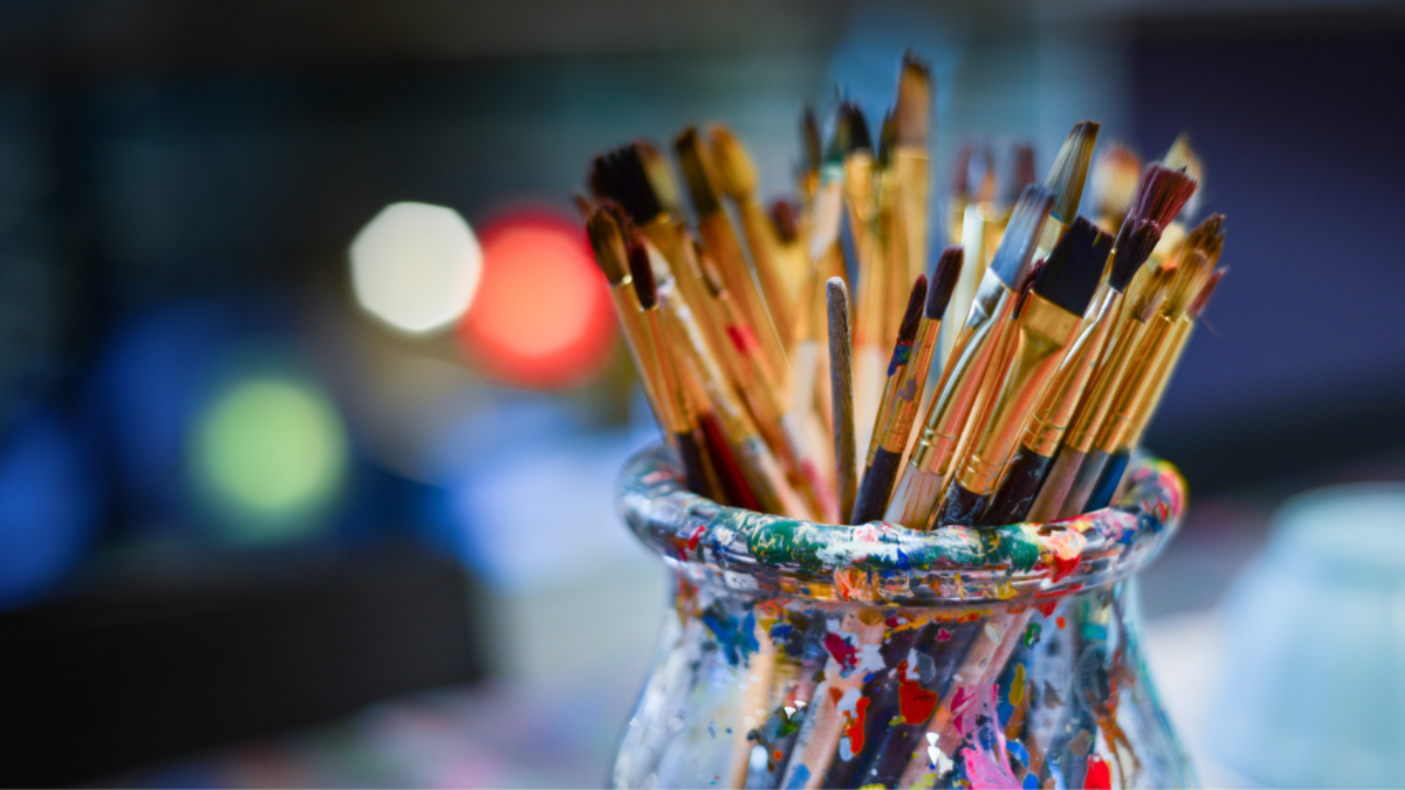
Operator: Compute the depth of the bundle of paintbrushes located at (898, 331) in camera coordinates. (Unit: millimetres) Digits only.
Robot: 225
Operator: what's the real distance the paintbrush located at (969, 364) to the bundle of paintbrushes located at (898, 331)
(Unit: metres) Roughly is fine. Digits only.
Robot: 0.02
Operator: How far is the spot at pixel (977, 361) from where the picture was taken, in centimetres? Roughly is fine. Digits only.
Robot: 21
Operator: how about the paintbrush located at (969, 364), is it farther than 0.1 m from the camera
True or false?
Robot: True.
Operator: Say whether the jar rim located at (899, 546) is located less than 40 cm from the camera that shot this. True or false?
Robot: True.
